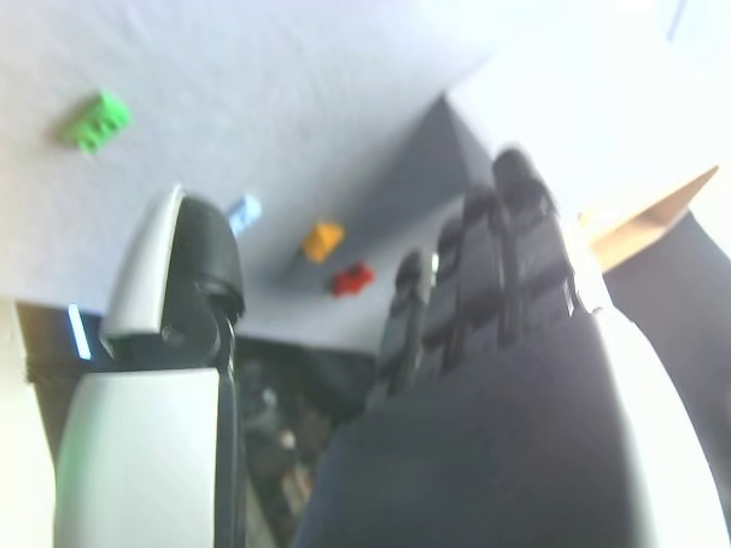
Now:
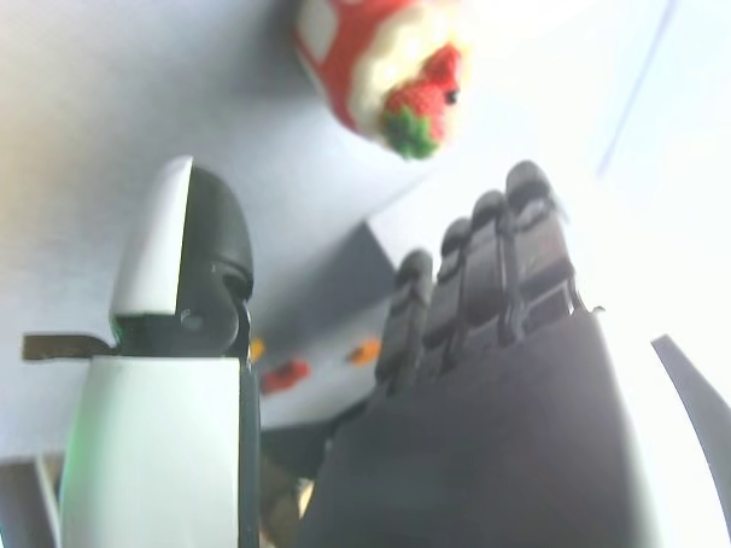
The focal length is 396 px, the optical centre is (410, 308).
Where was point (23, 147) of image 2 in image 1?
out of view
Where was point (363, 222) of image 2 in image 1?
[441, 96]
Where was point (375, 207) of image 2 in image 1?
[455, 79]
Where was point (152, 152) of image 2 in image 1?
out of view
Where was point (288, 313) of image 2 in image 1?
[367, 199]
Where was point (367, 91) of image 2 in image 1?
out of view
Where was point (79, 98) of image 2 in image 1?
out of view
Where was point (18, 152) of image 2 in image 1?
out of view
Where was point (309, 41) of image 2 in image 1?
out of view
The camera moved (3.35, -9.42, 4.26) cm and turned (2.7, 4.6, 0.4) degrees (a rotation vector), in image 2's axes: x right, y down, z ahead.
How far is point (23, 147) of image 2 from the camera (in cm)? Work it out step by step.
In image 1: out of view, so can't triangulate
Estimated depth ≈ 13.7 cm
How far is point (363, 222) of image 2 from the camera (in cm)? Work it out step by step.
In image 1: (441, 96)
Lens distortion: small
Corrected for the turn = (441, 96) rotated by (-2.7, -4.6, -0.4) degrees = (407, 120)
Shift in y = 120 − 222 = -102 px
Pixels from centre = 120 − 308 = -188 px
Depth = (focal length × move down − pixels from centre × move ahead) / shift = (396 × (-9.42) − (-188) × 4.26) / (-102) = (-3730.32 − (-800.88)) / (-102) = -2929.44 / (-102) = 28.7 cm
